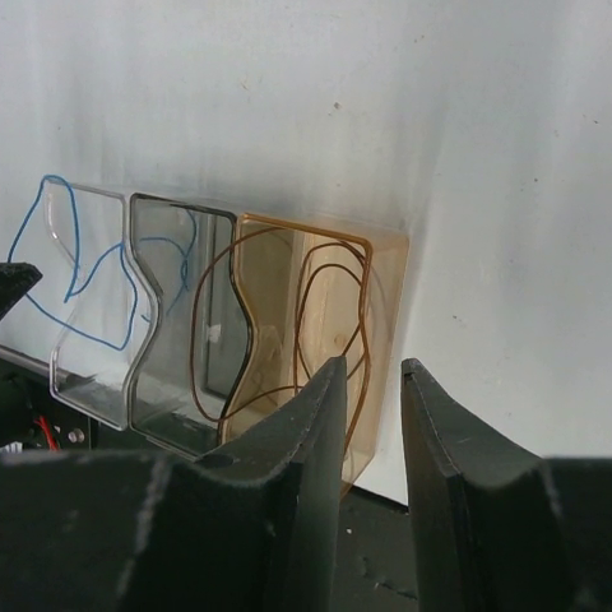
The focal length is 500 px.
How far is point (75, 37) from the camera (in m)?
0.376
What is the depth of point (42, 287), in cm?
45.4
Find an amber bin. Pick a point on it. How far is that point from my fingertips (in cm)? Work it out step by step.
Where the fingertips would meet: pixel (372, 365), depth ≈ 14.9 cm
Amber bin: pixel (313, 281), depth ≈ 33.1 cm
Forward = object depth - fingertip depth = 33.1 - 14.9 = 18.2 cm
Right of the fingertips ≈ -4.1 cm
Down from the fingertips ≈ -3.6 cm
Straight-line distance = √(forward² + right² + down²) = √(18.2² + (-4.1)² + (-3.6)²) = 19.0 cm
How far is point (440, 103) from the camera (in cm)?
27.7
